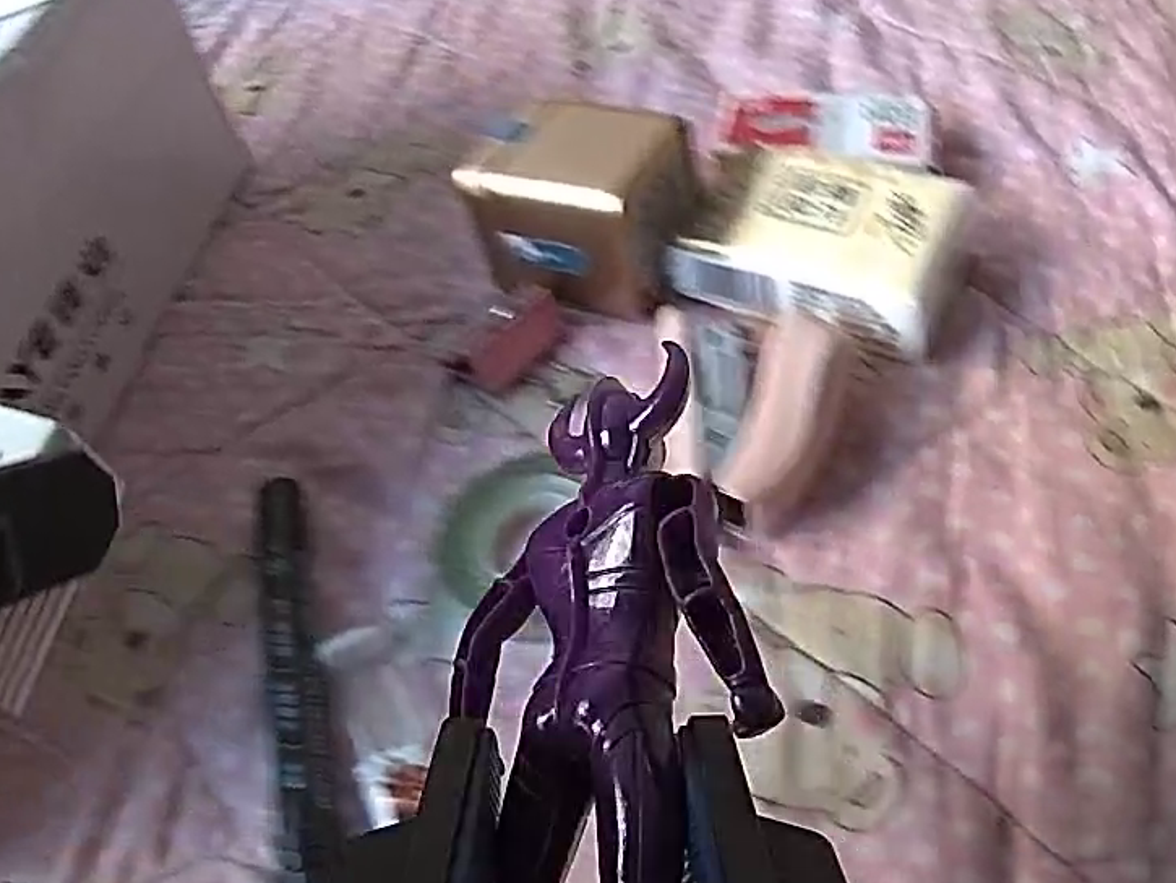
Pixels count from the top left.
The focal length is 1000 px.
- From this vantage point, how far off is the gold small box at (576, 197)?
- 25.8 cm
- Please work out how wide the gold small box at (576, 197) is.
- 6.6 cm
